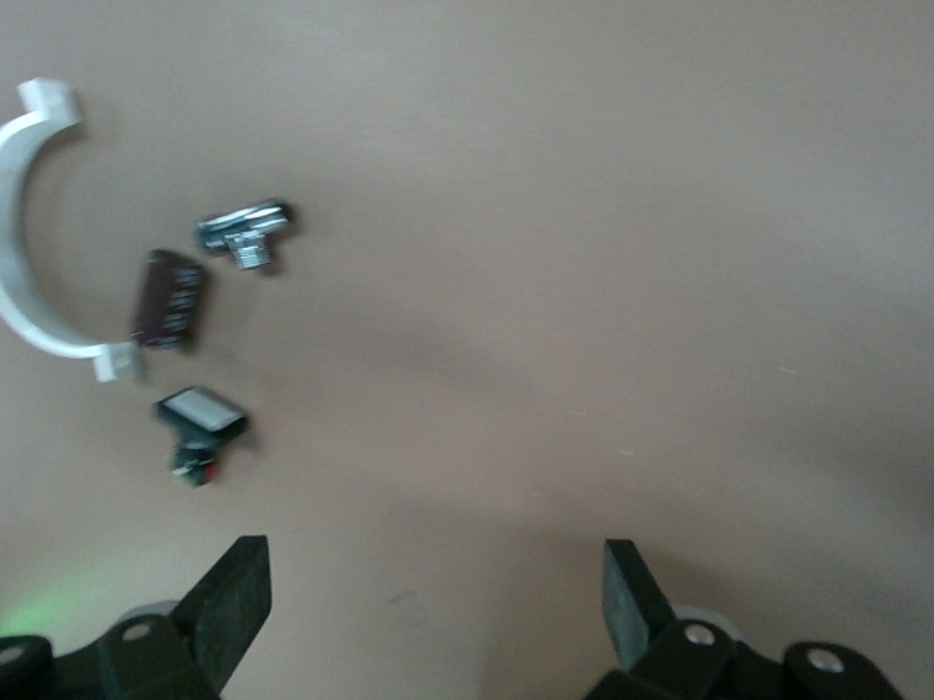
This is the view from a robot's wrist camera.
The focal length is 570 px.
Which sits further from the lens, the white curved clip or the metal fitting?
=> white curved clip
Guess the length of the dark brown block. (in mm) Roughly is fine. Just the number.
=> 63
